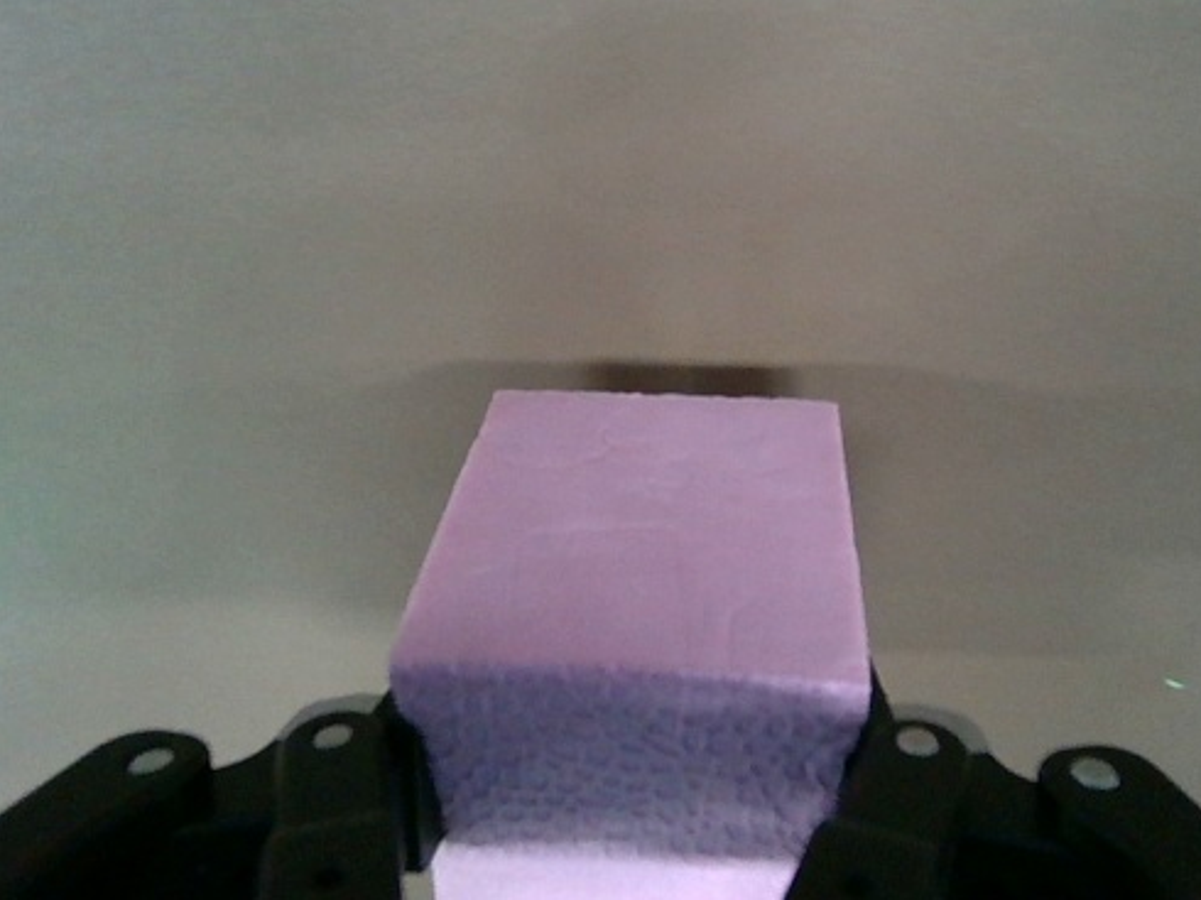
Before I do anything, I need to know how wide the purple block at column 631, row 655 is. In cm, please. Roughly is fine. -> roughly 6 centimeters
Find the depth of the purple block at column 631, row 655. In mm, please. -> roughly 111 millimeters
